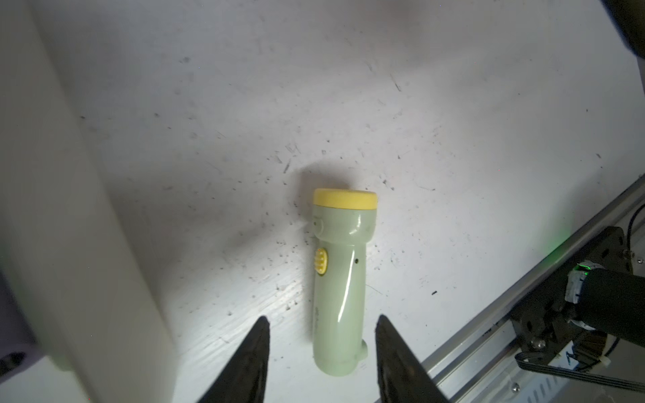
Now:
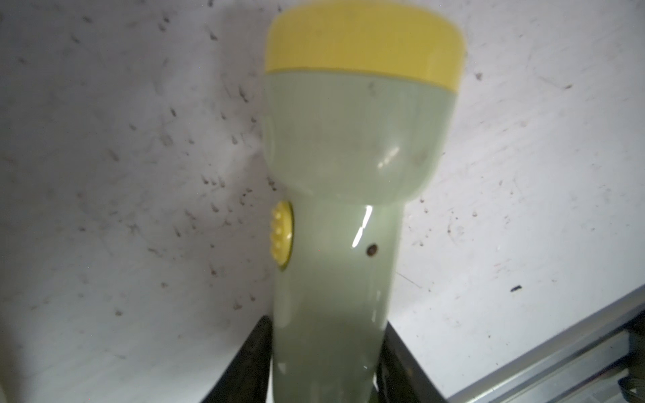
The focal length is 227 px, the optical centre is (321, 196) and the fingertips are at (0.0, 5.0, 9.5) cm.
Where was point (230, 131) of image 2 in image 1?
[289, 219]
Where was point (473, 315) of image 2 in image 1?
[414, 310]
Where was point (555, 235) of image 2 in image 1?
[447, 260]
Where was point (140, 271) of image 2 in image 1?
[243, 289]
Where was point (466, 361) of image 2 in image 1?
[416, 343]
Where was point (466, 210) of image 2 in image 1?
[398, 249]
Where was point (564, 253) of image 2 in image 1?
[456, 270]
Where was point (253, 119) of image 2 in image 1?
[299, 214]
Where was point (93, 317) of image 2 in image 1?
[217, 317]
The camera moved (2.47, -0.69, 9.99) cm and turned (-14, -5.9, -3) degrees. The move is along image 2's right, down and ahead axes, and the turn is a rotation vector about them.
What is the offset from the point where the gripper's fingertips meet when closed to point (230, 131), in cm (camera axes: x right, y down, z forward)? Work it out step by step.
Same point in image 1: (289, 219)
Lens distortion: small
Without the rotation = (289, 219) rotated by (14, 5.9, 3) degrees = (313, 162)
Parallax in x = 313 − 230 = 83 px
Pixels from centre = 313 − 321 = -8 px
Depth = (focal length × move right − pixels from centre × move ahead) ÷ parallax = (227 × 2.47 − (-8) × 9.99) ÷ 83 = (560.69 − (-79.92)) ÷ 83 = 640.61 ÷ 83 = 7.7 cm
Right of the camera = (x − centre x) × depth ÷ focal length = (230 − 321) × 7.7 ÷ 227 = -3.1 cm
Down from the camera = (y − centre y) × depth ÷ focal length = (131 − 196) × 7.7 ÷ 227 = -2.2 cm
Offset = (right, down, depth) − fingertips = (-3.1, -2.2, 7.7) − (0.0, 5.0, 9.5) = (-3.1, -7.2, -1.8) cm
Is that point where the fingertips would close? no
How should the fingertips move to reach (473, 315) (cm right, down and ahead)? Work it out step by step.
Same point in image 1: (414, 310)
Lens distortion: small
Without the rotation = (414, 310) rotated by (14, 5.9, 3) degrees = (428, 255)
Parallax in y = 255 − 315 = -60 px
Pixels from centre = 255 − 196 = 59 px
Depth = (focal length × move down − pixels from centre × move ahead) ÷ parallax = (227 × (-0.69) − 59 × 9.99) ÷ (-60) = (-156.63 − 589.41) ÷ (-60) = -746.04 ÷ (-60) = 12.4 cm
Right of the camera ≈ 8.4 cm
Down from the camera ≈ 6.1 cm
Offset = (right, down, depth) − fingertips = (8.4, 6.1, 12.4) − (0.0, 5.0, 9.5) = (8.4, 1.1, 2.9) cm
Is that point where the fingertips would close? no
